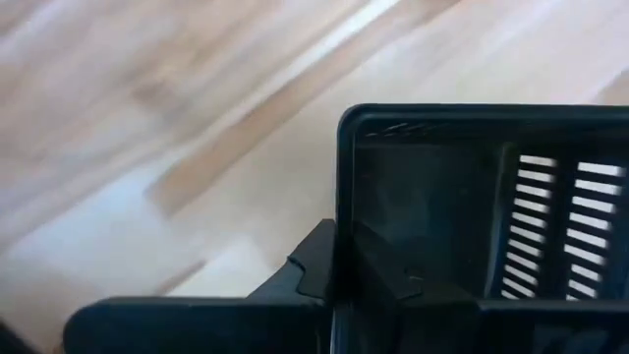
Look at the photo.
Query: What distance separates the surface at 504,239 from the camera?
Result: 15.7 centimeters, roughly.
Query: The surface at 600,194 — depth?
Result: The camera is 11.9 centimeters from the surface at 600,194.
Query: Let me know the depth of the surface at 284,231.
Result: Around 15.4 centimeters.
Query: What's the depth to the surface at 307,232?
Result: Looks like 15.5 centimeters.
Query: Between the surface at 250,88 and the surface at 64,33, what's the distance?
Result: I get 7.5 centimeters.
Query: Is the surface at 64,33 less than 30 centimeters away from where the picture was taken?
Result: Yes.
